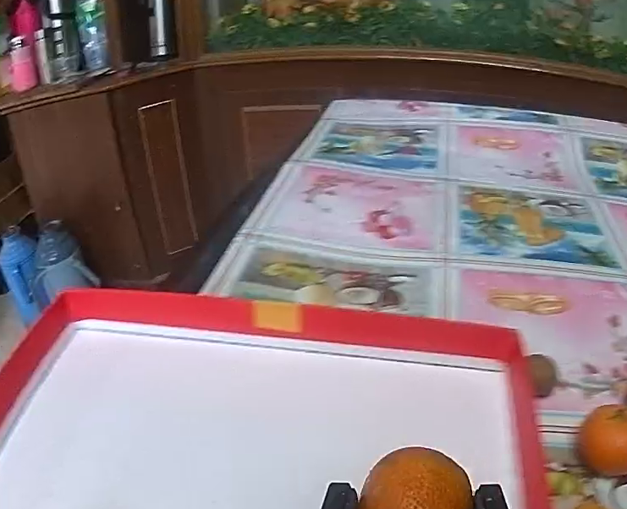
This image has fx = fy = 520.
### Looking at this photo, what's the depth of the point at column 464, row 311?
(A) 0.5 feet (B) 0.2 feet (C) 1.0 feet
(C)

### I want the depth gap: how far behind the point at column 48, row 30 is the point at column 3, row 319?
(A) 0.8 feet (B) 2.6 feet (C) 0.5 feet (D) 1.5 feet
(A)

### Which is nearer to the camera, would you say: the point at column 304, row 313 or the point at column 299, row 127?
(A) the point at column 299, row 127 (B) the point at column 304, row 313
(B)

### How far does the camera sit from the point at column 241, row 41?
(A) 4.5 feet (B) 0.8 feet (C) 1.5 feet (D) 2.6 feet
(A)

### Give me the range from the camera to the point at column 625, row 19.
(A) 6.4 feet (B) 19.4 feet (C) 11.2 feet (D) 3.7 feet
(D)

